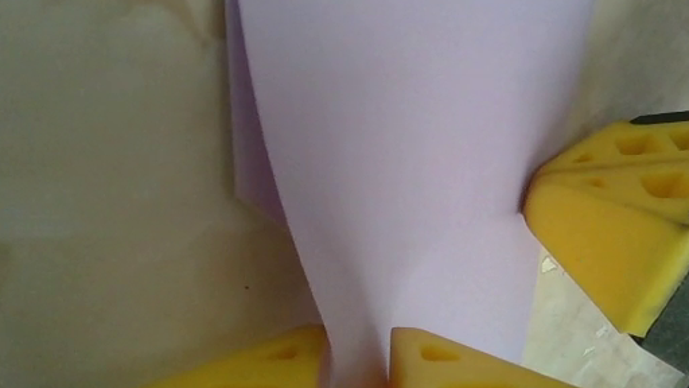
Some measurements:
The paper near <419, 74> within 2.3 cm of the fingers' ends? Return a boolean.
false

